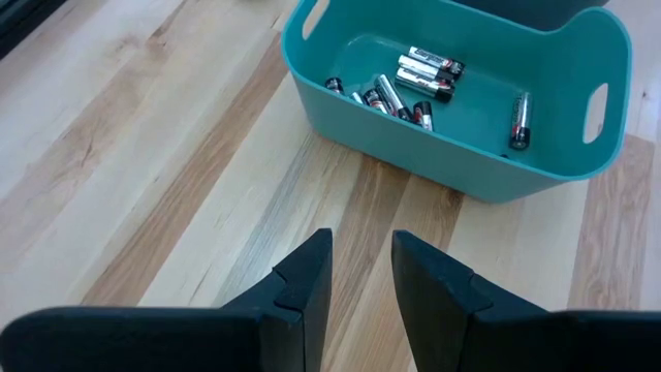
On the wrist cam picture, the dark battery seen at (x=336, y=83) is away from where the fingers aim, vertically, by 44 mm up.
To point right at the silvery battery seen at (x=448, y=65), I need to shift 86 mm right and 58 mm up.
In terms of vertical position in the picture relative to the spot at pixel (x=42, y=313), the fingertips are further up.
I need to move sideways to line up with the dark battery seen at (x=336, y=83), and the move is 9 mm left.
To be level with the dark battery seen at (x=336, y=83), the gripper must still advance 188 mm.
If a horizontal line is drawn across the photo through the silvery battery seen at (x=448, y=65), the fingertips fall below it.
